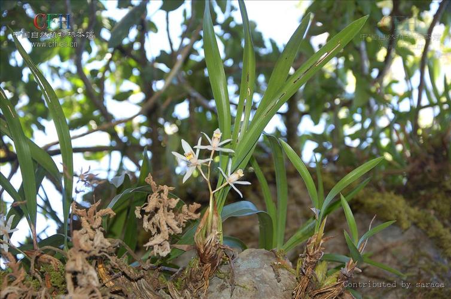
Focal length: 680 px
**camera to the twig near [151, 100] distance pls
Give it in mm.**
Roughly 1086 millimetres.

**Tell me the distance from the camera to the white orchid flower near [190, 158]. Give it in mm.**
Roughly 634 millimetres.

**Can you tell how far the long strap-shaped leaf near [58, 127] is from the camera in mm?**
Roughly 676 millimetres.

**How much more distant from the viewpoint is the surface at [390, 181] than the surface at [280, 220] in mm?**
Roughly 433 millimetres.

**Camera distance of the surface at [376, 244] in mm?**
Roughly 977 millimetres.

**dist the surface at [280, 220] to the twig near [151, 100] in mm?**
Roughly 424 millimetres.

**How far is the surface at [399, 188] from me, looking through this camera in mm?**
Roughly 1127 millimetres.

